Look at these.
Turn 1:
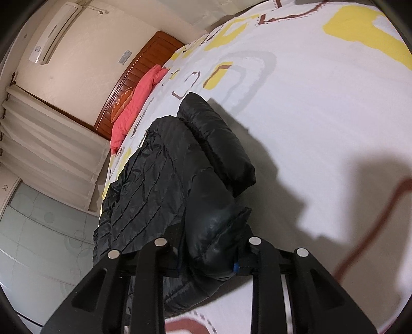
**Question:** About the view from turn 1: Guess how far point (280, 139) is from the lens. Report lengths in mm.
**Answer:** 136

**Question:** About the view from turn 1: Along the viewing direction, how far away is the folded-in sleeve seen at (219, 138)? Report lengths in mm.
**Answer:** 136

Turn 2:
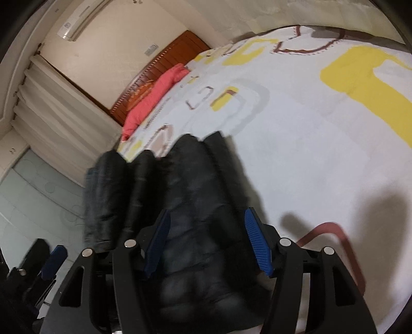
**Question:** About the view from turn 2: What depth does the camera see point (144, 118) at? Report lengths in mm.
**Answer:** 1197

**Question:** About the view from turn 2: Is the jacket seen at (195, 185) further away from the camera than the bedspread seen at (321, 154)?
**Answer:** yes

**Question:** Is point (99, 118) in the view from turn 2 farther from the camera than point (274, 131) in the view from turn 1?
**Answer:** yes

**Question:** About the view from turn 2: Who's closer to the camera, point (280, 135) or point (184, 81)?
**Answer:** point (280, 135)

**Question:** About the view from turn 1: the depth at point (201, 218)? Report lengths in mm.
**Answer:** 85

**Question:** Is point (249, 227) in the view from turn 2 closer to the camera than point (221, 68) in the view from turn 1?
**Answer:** yes

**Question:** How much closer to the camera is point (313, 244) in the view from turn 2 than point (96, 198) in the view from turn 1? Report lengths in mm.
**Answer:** 1834

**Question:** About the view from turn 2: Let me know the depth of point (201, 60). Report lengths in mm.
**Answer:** 1102

